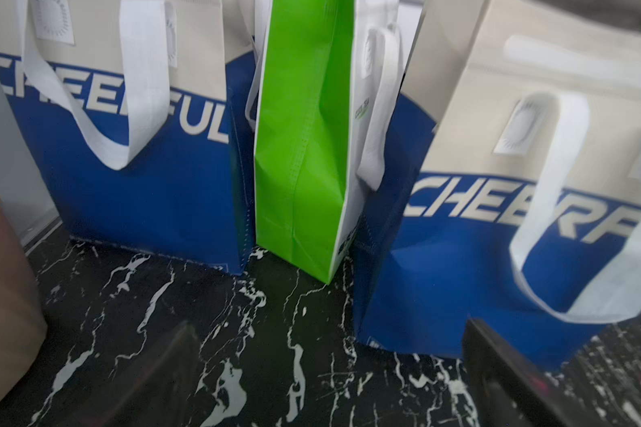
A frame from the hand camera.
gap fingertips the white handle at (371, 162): 5.7 inches
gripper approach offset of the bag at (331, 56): 5.8 inches
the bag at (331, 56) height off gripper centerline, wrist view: Up 3.0 inches
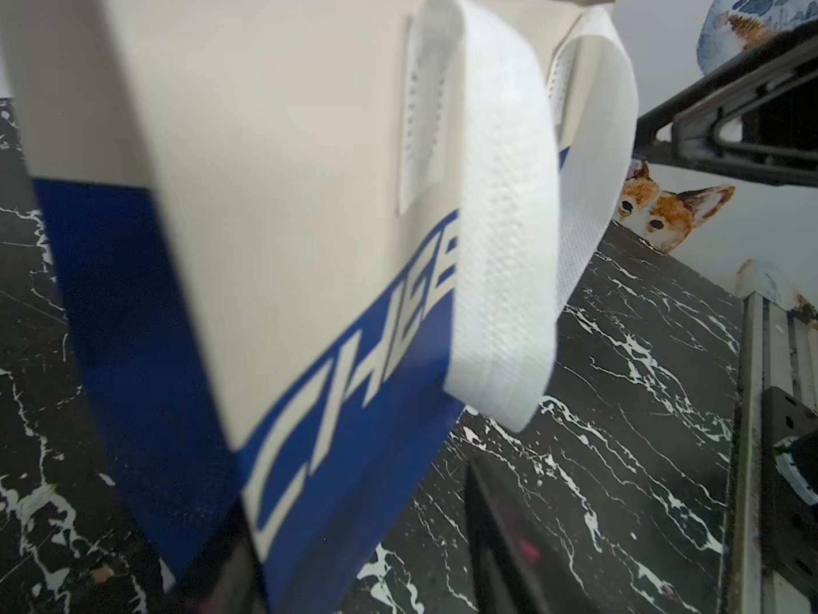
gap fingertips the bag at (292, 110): 3.3 inches
